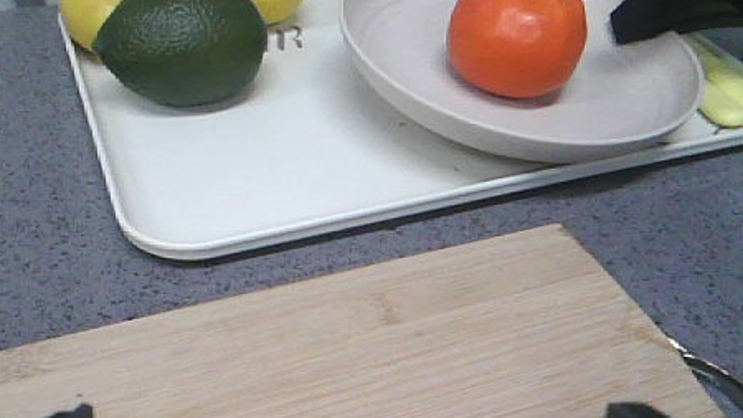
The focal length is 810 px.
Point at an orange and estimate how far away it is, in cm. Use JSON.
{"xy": [519, 20], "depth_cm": 41.4}
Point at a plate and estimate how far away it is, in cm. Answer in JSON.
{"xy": [629, 95], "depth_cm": 46.4}
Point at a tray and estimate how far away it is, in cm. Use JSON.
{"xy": [309, 157], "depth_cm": 41.1}
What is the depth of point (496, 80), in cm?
42.4
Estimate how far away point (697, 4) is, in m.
0.44
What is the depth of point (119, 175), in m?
0.39
